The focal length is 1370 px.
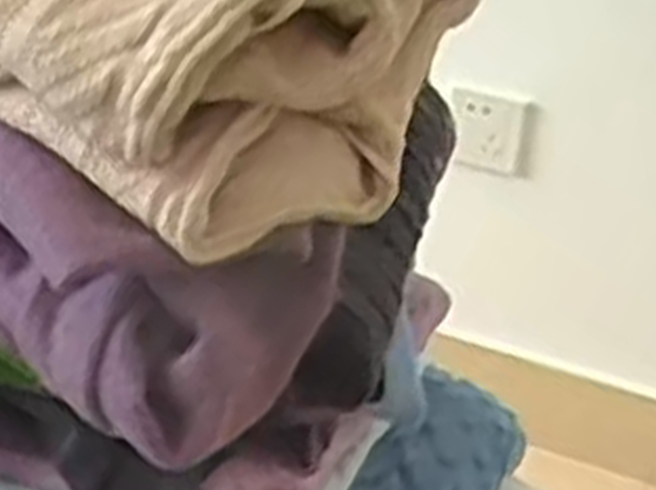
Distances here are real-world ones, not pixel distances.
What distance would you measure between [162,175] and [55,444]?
0.16 meters

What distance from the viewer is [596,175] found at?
1.31 metres

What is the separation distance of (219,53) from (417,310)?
0.30 metres

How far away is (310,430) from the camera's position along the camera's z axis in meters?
0.55

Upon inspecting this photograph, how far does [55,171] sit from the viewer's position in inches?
18.95

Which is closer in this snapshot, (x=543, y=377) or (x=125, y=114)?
(x=125, y=114)

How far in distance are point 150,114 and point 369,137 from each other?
11.8 centimetres

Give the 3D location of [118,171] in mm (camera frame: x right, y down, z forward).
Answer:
(-73, -26, 471)

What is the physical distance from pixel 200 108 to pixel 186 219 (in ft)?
0.14

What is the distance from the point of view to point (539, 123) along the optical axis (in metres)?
1.52

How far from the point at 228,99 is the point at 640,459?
119.8 centimetres

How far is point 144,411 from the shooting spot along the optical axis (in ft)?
1.53

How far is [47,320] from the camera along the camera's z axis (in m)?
0.49

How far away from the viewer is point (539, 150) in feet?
5.00

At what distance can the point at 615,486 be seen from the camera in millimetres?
1603

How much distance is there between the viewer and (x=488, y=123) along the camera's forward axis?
157.1 cm

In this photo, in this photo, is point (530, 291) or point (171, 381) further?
point (530, 291)

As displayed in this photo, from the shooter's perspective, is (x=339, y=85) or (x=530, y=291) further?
(x=530, y=291)

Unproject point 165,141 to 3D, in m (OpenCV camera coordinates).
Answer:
(-0.056, -0.036, 0.468)

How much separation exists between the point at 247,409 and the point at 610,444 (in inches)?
45.35

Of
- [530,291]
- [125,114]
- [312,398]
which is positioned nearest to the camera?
[125,114]

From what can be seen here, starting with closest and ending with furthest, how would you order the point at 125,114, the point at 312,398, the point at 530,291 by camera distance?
the point at 125,114
the point at 312,398
the point at 530,291

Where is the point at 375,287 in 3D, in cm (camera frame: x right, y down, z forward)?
(1.9, 1.7, 56.8)
